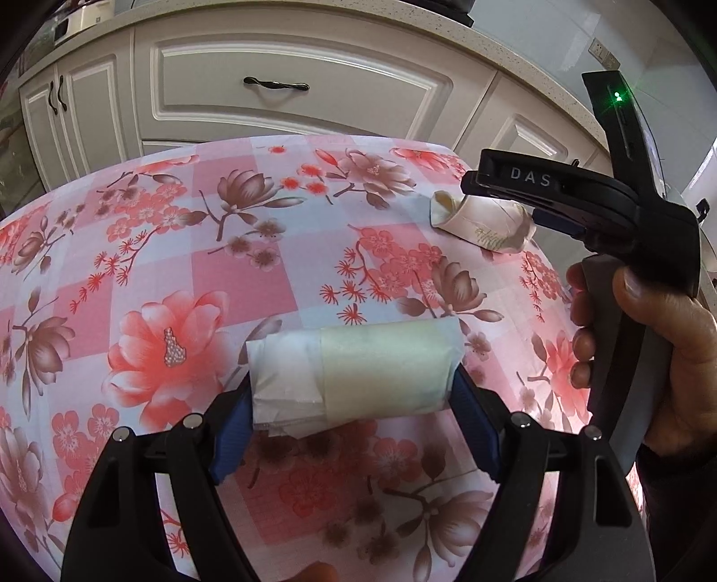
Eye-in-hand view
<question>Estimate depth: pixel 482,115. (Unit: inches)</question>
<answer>Its depth is about 15.6 inches.</answer>
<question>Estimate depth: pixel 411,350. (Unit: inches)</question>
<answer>Its depth is about 4.2 inches.</answer>
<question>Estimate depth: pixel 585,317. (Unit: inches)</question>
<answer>Its depth is about 4.6 inches.</answer>
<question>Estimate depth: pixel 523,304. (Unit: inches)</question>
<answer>Its depth is about 8.1 inches.</answer>
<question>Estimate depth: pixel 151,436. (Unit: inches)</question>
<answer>Its depth is about 2.5 inches.</answer>
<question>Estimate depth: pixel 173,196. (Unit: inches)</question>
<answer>Its depth is about 6.6 inches.</answer>
